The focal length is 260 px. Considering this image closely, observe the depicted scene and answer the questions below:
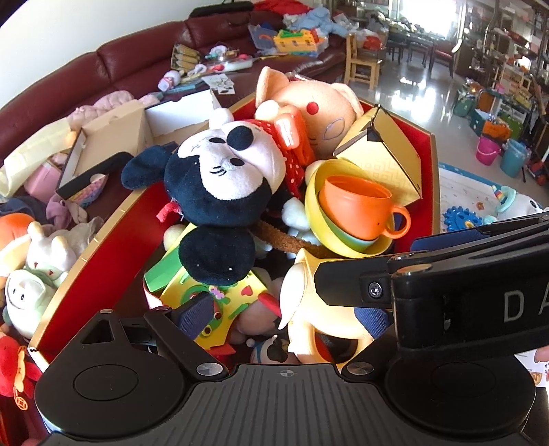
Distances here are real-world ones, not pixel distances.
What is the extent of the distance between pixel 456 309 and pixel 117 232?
23.2cm

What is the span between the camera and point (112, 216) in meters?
0.19

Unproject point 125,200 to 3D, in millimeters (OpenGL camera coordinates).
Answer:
(-145, 29, -199)

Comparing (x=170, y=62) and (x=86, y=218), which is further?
(x=170, y=62)

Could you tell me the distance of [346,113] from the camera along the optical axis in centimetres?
29.4

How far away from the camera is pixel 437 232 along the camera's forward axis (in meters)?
0.23

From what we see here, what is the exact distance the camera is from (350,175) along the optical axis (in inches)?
10.13

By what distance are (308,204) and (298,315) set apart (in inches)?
3.64

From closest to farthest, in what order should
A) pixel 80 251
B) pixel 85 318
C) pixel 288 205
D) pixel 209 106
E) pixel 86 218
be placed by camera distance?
pixel 85 318 < pixel 288 205 < pixel 80 251 < pixel 86 218 < pixel 209 106

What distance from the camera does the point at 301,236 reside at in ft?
0.82

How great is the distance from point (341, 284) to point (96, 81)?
158.4cm

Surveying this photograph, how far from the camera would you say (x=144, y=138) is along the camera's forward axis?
58.0 cm

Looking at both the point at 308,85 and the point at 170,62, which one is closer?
the point at 308,85

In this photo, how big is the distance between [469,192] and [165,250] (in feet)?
2.21

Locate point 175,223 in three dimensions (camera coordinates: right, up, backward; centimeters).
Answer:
(-11.2, 1.0, -24.5)

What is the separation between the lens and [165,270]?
0.19m

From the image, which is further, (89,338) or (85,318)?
(85,318)

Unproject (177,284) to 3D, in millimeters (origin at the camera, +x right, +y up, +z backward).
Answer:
(-86, -41, -189)

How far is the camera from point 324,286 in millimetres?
113

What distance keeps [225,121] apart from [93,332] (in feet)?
0.75

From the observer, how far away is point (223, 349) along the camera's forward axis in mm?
221

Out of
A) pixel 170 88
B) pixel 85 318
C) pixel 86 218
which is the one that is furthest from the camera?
pixel 170 88

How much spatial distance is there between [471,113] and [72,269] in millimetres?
2959
